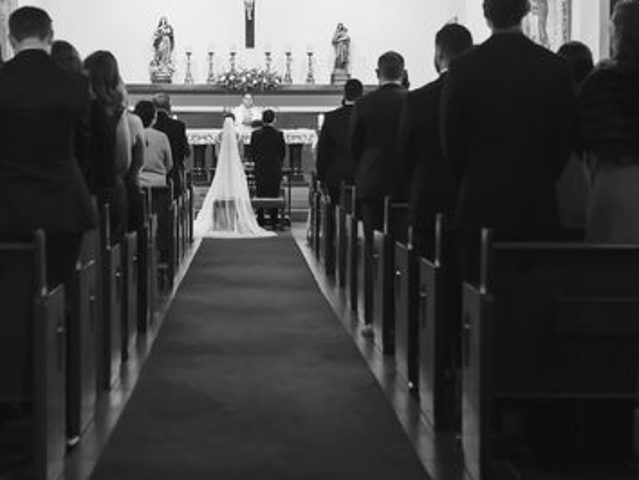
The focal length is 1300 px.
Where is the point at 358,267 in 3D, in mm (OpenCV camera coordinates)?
(206, 149, 7002)

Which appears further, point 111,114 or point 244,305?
point 244,305

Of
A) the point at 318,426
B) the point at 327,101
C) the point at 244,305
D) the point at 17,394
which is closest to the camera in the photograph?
the point at 17,394

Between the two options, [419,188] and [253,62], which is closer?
[419,188]

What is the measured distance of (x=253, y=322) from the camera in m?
6.79

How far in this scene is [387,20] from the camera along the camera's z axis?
19.2 meters

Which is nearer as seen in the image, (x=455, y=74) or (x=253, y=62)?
(x=455, y=74)

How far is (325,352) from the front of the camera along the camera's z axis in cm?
586

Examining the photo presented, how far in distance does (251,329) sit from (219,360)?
36.6 inches

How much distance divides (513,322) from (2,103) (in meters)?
1.59

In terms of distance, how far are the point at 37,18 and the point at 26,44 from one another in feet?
0.28

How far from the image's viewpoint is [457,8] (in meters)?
18.7

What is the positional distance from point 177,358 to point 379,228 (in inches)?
53.8

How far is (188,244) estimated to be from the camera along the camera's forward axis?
35.3 ft

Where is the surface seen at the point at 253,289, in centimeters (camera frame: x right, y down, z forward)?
(-41, 31, 814)

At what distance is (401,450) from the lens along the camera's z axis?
13.3 feet

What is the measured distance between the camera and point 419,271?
466cm

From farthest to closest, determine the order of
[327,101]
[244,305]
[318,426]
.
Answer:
[327,101], [244,305], [318,426]

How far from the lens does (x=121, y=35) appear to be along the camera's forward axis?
18987mm

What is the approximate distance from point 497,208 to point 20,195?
141cm

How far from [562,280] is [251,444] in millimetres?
1125

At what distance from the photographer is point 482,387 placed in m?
3.55

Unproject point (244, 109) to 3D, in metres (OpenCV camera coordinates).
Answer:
(-0.96, -1.68, 16.64)
